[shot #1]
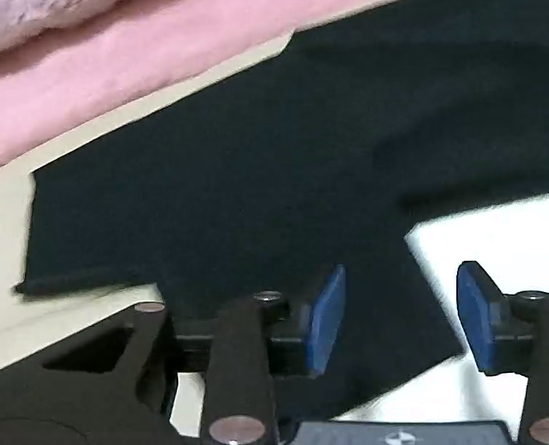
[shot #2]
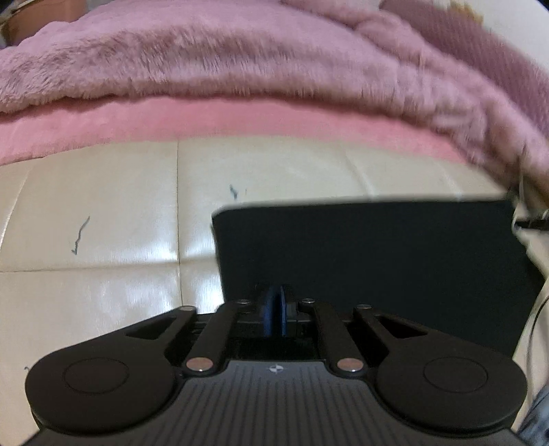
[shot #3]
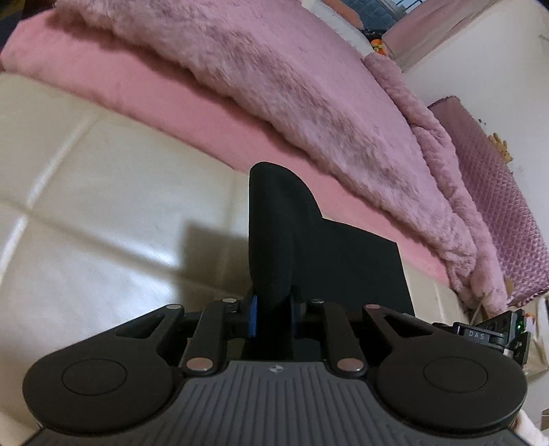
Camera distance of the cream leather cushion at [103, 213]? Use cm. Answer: 18.8 cm.
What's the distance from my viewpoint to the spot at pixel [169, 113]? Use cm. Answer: I'd estimate 26.7 cm.
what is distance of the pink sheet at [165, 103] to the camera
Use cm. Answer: Estimated at 26.3 cm.
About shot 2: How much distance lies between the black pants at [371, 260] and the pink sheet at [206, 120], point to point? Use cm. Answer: The distance is about 24.5 cm.
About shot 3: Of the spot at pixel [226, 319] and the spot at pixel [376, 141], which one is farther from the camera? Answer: Looks like the spot at pixel [376, 141].
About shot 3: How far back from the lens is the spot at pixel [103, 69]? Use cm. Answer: Depth: 21.5 cm.
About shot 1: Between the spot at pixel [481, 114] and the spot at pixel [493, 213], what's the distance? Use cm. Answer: 5.5 cm
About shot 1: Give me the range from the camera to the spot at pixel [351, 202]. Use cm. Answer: Its depth is about 24.8 cm.
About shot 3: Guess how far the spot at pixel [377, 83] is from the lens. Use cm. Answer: Its depth is about 124.3 cm.
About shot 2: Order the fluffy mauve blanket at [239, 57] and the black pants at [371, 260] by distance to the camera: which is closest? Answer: Looks like the black pants.
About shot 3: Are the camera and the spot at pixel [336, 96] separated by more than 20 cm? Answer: Yes.
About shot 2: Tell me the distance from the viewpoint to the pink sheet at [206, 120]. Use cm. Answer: Close to 28.6 cm.
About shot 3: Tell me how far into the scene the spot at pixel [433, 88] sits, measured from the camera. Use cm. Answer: About 179.4 cm.
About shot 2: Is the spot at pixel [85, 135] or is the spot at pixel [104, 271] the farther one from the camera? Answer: The spot at pixel [85, 135] is farther.
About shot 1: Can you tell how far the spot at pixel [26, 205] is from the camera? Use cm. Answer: Around 36.0 cm.
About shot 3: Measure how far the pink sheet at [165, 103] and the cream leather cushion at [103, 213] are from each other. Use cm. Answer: Roughly 15.9 cm.
